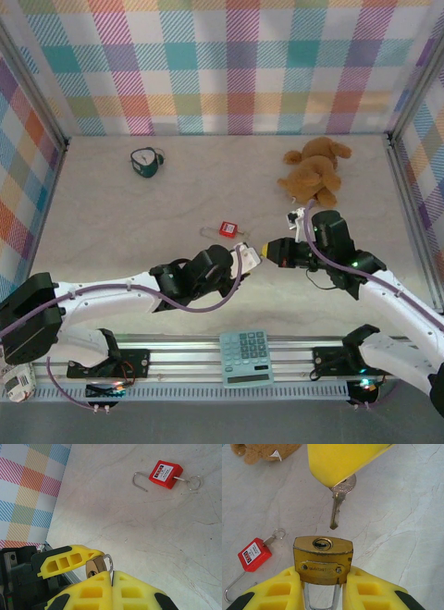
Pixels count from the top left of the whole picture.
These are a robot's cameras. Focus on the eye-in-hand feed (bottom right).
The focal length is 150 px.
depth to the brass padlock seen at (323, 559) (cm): 7
